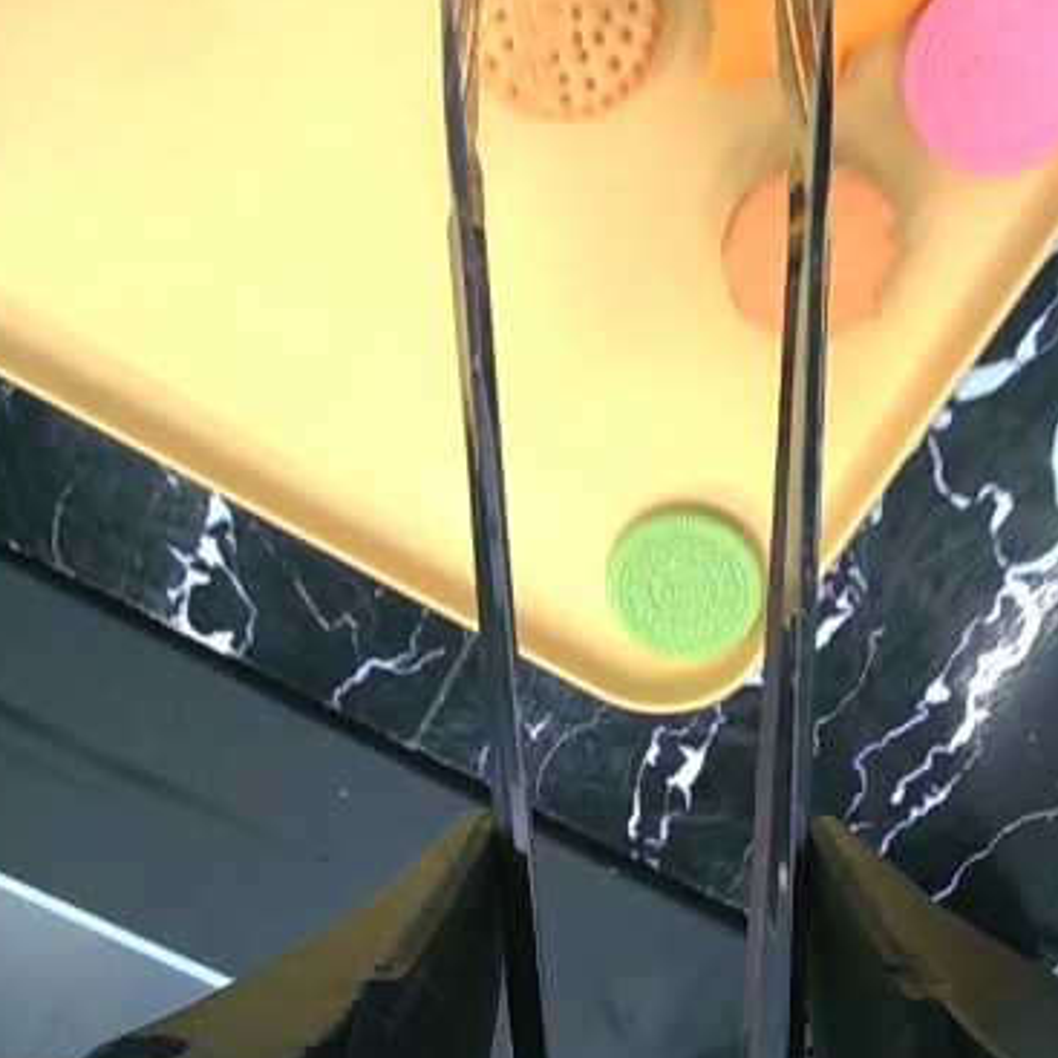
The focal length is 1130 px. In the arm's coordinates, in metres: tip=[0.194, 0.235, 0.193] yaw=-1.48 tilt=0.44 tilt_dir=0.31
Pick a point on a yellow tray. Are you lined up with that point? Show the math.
Yellow tray: at (162, 203)
Going straight down, the gripper lands at: (722, 485)
Gap right in the picture ≈ -0.144 m
Gap up in the picture ≈ 0.072 m
Picture right, in the arm's axes = (cos(yaw), sin(yaw)) = (cos(-1.48), sin(-1.48)) = (0.091, -0.996)
Picture up, in the arm's axes = (-sin(yaw), cos(yaw)) = (0.996, 0.091)
Move = gap right × picture right + gap up × picture up = -0.144 × (0.091, -0.996) + 0.072 × (0.996, 0.091) = (0.059, 0.150) m
Goal = tip + move = (0.194, 0.235) + (0.059, 0.150) = (0.253, 0.385) m
Length of the move = √(0.059² + 0.150²) = 0.161 m
Lined up (within 0.02 m)? 0.161 ≥ 0.02, so no
